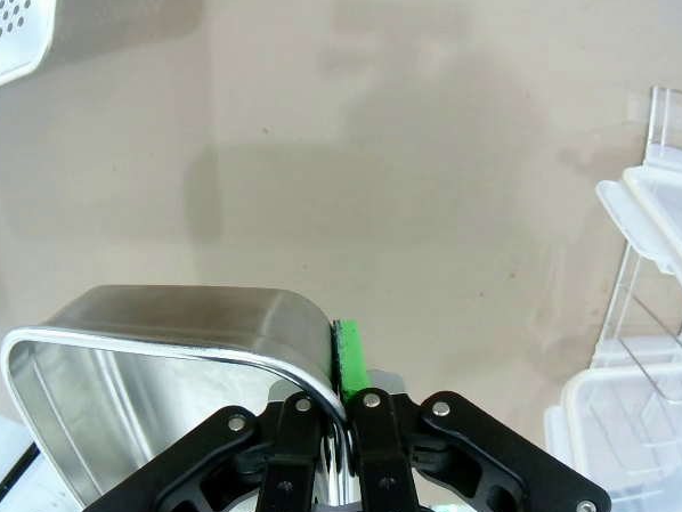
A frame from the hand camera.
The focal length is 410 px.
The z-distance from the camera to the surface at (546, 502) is 67 millimetres.
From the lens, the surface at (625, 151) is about 229 millimetres away.
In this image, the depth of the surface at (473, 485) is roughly 91 millimetres.
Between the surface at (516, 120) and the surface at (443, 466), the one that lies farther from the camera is the surface at (516, 120).
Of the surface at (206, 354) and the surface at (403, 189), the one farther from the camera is the surface at (403, 189).
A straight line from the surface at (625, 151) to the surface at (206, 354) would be 277 millimetres long.
